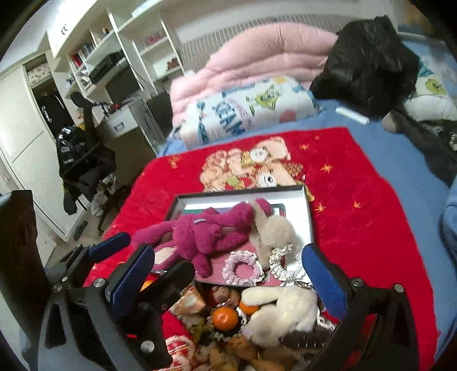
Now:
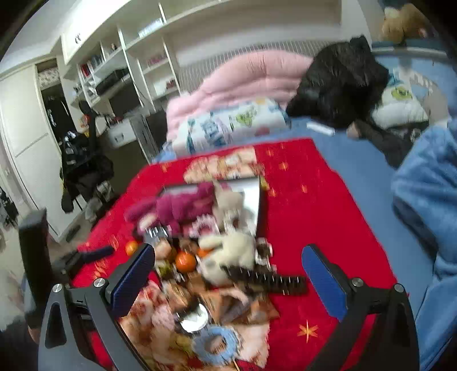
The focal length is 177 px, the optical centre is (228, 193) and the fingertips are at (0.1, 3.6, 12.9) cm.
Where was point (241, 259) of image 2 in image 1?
[300, 323]
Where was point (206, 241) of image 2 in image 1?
[253, 295]
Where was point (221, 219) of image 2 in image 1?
[266, 256]
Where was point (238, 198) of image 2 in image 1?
[288, 229]
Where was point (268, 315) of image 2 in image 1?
out of view
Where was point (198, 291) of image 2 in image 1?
[248, 359]
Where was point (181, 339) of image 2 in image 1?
out of view
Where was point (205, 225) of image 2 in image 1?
[242, 260]
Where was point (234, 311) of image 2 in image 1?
out of view
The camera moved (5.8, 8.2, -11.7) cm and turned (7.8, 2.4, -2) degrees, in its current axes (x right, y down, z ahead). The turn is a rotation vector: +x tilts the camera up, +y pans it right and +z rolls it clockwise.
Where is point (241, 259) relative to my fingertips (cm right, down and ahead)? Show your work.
Same point in image 1: (300, 323)
Lens distortion: too large to triangulate
Estimated depth ~ 25.9 cm
Right of the camera ~ 2.1 cm
Down from the camera ~ 10.1 cm
From the fingertips = (right, down, depth) - fingertips = (2.1, 10.1, 25.9) - (0.1, 3.6, 12.9) = (2.0, 6.5, 13.0) cm
Between the fingers? no
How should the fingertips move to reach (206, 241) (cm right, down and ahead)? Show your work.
Same point in image 1: (253, 295)
Lens distortion: too large to triangulate
Estimated depth ~ 30.5 cm
Right of the camera = (x - centre x) * depth / focal length = (206 - 228) * 30.5 / 177 = -3.8 cm
Down from the camera = (y - centre y) * depth / focal length = (241 - 193) * 30.5 / 177 = 8.3 cm
From the fingertips = (right, down, depth) - fingertips = (-3.8, 8.3, 30.5) - (0.1, 3.6, 12.9) = (-3.9, 4.7, 17.6) cm
Between the fingers? no
